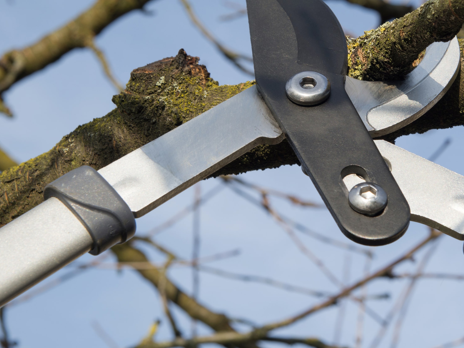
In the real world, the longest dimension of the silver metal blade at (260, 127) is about twenty-two centimetres.
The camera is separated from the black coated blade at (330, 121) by forty-nine centimetres.
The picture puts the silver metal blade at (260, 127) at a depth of forty-nine centimetres.
